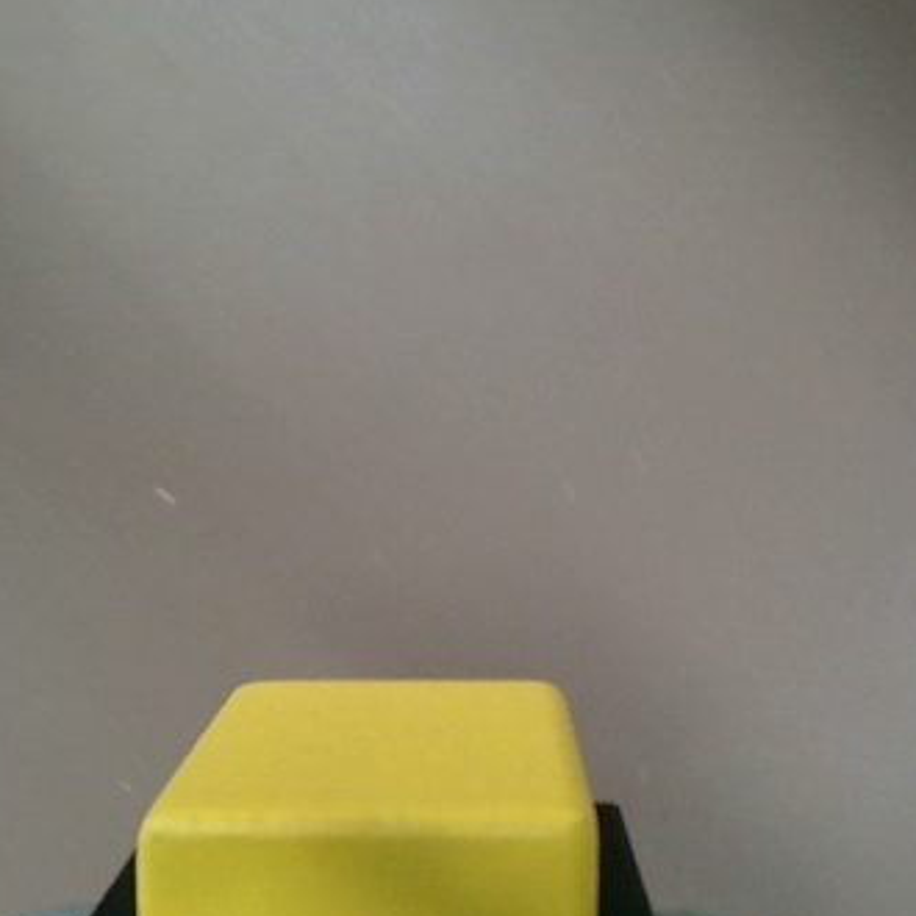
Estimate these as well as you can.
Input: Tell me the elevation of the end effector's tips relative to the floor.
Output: 35.2 centimetres.
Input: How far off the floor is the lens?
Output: 50.9 centimetres.
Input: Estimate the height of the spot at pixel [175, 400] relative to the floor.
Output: 0.0 centimetres.
